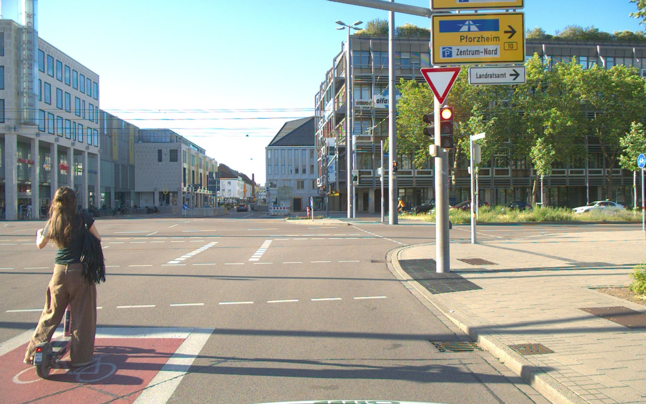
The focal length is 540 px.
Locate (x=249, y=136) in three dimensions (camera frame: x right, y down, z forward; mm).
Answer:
(-5332, -4049, 36893)

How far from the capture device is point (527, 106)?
192 ft

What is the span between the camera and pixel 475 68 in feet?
36.4

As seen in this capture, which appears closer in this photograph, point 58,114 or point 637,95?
point 637,95

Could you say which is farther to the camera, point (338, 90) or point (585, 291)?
point (338, 90)

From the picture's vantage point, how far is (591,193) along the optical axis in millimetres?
71865

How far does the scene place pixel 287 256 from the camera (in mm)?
14329

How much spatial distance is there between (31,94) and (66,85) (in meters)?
13.5

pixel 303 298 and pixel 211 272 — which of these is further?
pixel 211 272

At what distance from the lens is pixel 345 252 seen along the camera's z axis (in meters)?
15.3

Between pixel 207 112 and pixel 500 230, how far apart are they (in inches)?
745

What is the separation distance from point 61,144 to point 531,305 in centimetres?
7564

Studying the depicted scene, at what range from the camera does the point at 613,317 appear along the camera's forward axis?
654 cm

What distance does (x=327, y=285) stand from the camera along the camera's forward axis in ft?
31.4

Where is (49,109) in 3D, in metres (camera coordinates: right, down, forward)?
(-35.35, -10.74, 68.99)

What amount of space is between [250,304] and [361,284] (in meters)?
2.53

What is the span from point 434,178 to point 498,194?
42.7 feet

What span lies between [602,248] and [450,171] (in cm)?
5363

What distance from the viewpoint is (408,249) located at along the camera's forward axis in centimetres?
1625

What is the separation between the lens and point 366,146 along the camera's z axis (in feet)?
219

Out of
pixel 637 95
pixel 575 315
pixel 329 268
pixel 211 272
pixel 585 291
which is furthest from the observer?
pixel 637 95

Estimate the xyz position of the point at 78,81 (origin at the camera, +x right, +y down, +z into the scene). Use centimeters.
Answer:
(-3593, -1614, 7831)

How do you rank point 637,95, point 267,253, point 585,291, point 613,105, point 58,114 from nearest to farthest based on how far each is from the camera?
point 585,291, point 267,253, point 637,95, point 613,105, point 58,114
